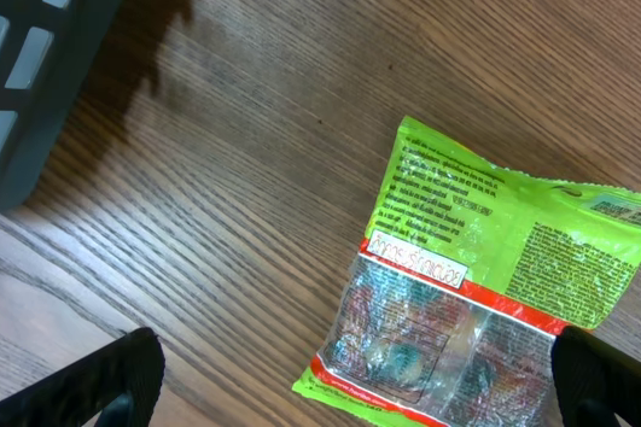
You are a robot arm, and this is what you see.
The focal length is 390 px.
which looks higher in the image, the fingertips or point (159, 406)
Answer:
The fingertips.
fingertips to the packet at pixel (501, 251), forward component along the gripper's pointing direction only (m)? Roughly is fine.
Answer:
0.09 m.
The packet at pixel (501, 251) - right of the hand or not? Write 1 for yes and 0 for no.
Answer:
1
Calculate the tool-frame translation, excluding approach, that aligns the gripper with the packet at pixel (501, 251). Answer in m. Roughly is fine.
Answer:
Right by 0.07 m, down by 0.03 m.
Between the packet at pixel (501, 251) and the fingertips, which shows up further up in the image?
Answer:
The packet at pixel (501, 251).
